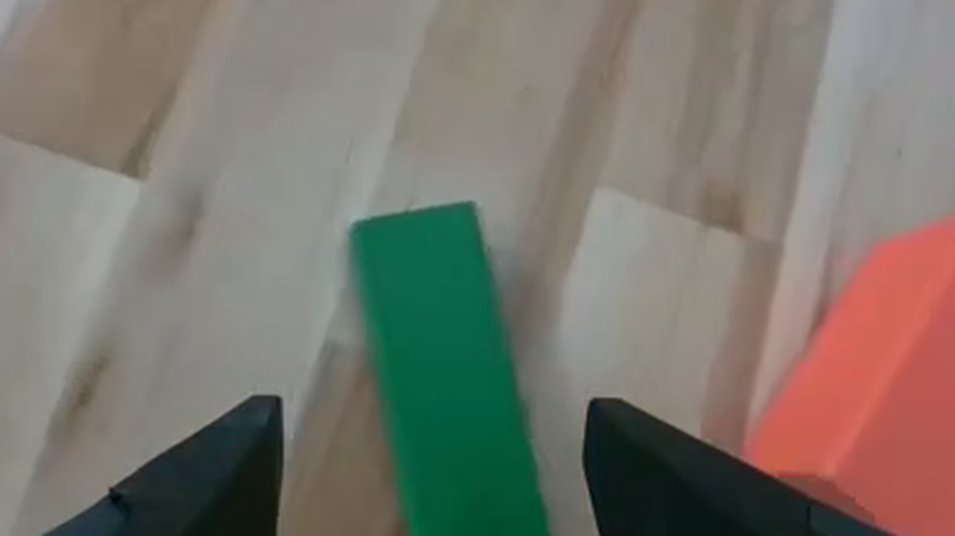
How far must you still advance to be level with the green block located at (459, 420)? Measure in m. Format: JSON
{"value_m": 0.027}
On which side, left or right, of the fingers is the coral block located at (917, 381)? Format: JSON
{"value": "right"}
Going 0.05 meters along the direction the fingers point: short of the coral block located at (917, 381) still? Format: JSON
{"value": false}
